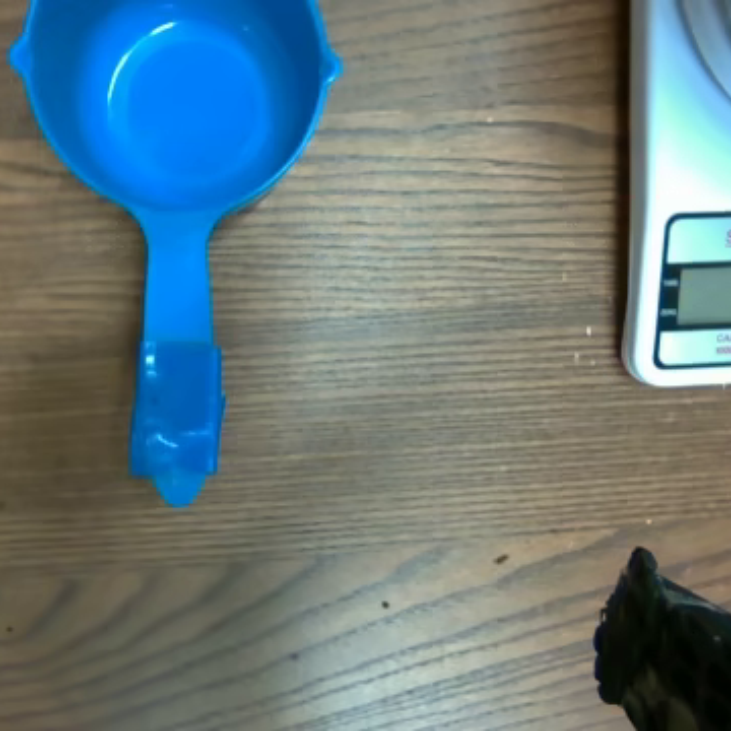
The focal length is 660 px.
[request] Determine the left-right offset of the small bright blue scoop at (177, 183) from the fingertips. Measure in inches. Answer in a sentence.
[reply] To line the gripper up with the small bright blue scoop at (177, 183), it needs to move 1.8 inches to the left.
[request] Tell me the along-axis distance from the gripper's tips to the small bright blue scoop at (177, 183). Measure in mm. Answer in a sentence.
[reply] Projected onto the approach axis, the distance from the fingertips to the small bright blue scoop at (177, 183) comes to 169 millimeters.
